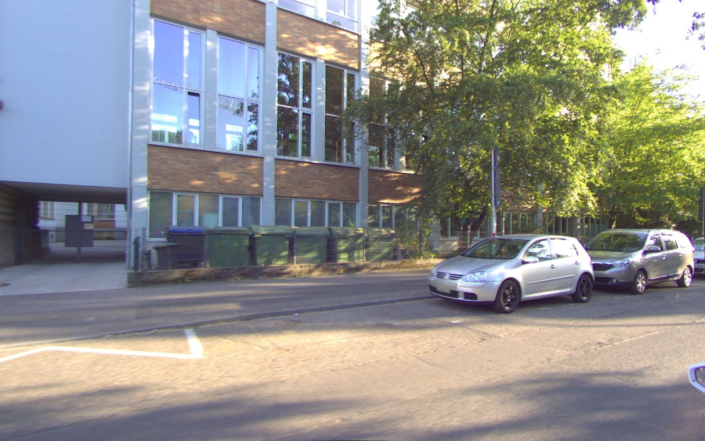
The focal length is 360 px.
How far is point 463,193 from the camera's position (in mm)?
14330

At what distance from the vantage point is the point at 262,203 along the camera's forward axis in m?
14.7

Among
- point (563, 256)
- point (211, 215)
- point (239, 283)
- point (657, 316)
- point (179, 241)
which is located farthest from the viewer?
point (211, 215)

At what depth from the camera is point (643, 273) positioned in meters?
9.83

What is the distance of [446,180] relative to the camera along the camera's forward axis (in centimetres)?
1280

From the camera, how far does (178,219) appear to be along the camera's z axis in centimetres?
1341

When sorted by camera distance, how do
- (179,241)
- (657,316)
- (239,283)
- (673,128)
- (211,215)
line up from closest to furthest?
(657,316)
(239,283)
(179,241)
(211,215)
(673,128)

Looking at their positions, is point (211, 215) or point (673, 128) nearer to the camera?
point (211, 215)

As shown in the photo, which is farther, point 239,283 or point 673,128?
point 673,128

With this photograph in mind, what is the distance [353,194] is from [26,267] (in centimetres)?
1217

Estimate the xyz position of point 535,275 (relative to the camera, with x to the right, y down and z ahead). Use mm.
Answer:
(3670, 1011, 7335)

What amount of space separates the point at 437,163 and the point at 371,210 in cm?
549

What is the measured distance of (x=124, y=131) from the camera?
13.7 meters

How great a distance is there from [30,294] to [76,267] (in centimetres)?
510

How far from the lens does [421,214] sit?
52.0 feet

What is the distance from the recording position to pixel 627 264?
9.36 meters

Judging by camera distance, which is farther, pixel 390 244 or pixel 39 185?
pixel 39 185

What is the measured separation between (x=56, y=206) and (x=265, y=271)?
104 ft

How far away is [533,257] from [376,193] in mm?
11047

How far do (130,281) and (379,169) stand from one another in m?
11.8

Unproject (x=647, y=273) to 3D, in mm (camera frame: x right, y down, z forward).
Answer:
(8054, 1337, 9958)

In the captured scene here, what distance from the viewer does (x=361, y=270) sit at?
40.5 ft

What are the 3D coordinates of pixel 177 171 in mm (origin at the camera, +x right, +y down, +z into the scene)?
(-6491, -1823, 13182)
